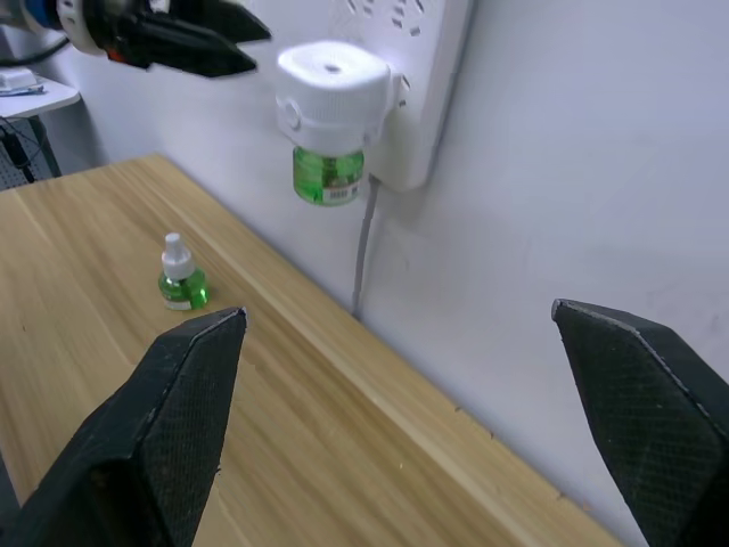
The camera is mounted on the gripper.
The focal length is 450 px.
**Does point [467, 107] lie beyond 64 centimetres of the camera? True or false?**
false

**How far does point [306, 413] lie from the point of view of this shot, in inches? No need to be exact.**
roughly 14 inches

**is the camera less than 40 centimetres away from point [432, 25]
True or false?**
true

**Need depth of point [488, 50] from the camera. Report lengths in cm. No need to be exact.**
roughly 25 centimetres

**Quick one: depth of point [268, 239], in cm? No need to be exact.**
roughly 55 centimetres

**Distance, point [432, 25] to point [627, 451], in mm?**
roughly 230 millimetres

